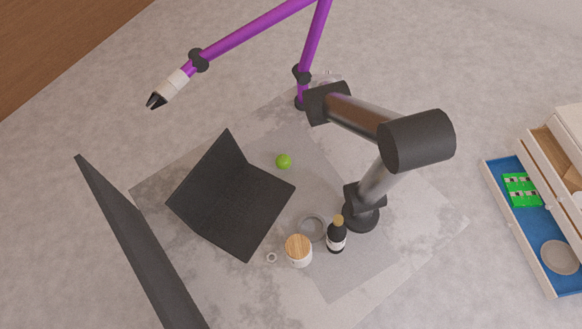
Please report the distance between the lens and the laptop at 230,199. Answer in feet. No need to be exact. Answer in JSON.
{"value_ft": 4}
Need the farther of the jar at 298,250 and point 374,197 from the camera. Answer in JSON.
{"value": "jar at 298,250"}
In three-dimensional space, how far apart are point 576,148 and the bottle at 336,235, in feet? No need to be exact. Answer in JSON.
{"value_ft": 5}
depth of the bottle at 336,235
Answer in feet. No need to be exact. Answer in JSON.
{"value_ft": 4}
